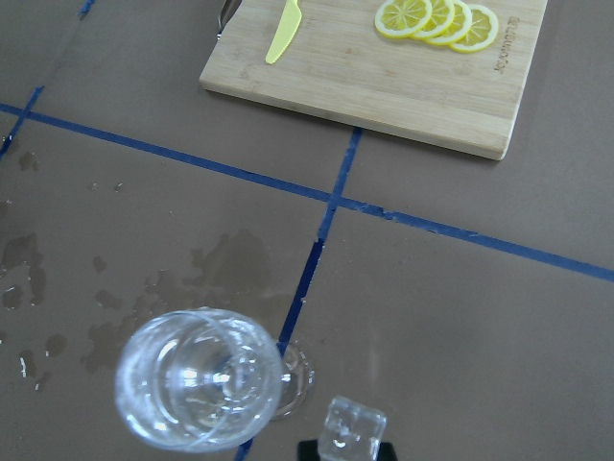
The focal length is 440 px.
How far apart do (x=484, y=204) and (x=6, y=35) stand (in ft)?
2.11

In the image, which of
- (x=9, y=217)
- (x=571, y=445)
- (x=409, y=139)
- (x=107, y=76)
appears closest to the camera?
(x=571, y=445)

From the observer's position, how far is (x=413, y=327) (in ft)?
1.28

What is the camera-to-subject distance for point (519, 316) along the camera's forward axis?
1.240ft

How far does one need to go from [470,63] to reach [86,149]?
1.407ft

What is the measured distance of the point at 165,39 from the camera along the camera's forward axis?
54.3 cm

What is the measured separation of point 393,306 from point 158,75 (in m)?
0.38

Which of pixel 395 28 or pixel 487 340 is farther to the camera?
pixel 395 28

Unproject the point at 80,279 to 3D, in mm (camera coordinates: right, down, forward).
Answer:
(-235, 51, 457)

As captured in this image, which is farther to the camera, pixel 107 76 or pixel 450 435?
pixel 107 76

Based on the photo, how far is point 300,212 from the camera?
0.44 metres

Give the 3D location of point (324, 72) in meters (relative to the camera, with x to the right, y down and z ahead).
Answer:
(0.018, -0.166, 0.471)

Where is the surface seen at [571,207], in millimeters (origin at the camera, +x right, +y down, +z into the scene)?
(238, -19, 400)

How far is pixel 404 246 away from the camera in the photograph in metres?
0.41

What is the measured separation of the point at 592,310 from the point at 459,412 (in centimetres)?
14.1

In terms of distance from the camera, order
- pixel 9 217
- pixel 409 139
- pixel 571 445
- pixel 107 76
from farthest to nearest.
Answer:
pixel 107 76
pixel 9 217
pixel 409 139
pixel 571 445

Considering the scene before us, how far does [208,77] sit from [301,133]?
126mm

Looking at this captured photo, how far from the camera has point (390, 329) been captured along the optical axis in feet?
1.28

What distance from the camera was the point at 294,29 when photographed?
492mm

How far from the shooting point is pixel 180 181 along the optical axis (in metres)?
0.47

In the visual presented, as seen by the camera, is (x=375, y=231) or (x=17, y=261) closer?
(x=375, y=231)

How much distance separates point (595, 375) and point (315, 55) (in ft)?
1.31

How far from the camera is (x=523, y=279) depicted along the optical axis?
38.7 centimetres
